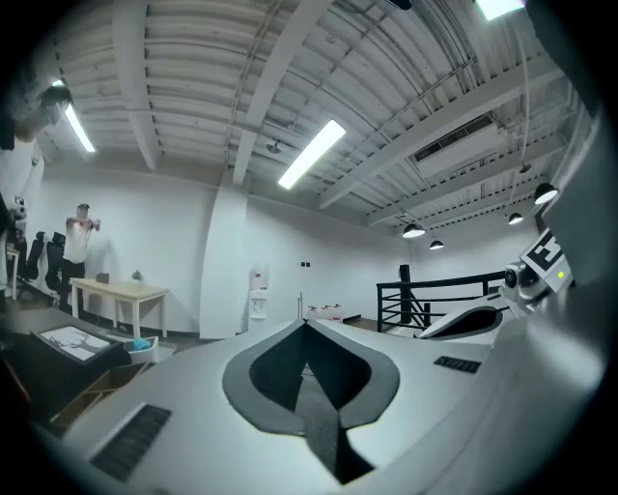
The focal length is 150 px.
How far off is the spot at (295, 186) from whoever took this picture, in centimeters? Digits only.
315.6
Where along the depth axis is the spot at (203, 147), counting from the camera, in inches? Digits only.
73.2
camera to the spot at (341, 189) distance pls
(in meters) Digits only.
2.851
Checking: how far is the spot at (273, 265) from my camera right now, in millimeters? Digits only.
2726
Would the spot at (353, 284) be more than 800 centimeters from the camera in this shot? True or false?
False.
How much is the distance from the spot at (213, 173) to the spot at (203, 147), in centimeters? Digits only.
54.1
